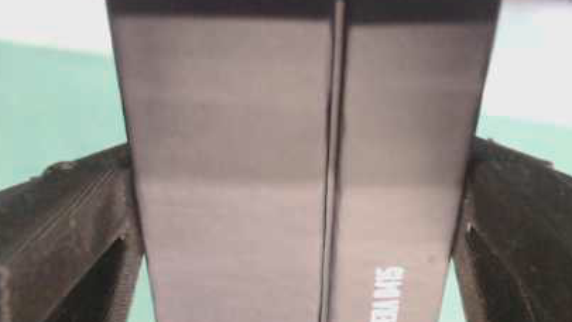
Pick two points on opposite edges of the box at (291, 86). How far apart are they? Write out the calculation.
Physical size: about 4.5 cm
Endpoints: (119, 86), (483, 86)
Apparent size = 483 - 119 = 364 px
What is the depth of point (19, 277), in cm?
9.4
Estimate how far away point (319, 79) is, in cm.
11.2
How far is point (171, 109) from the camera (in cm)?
11.6
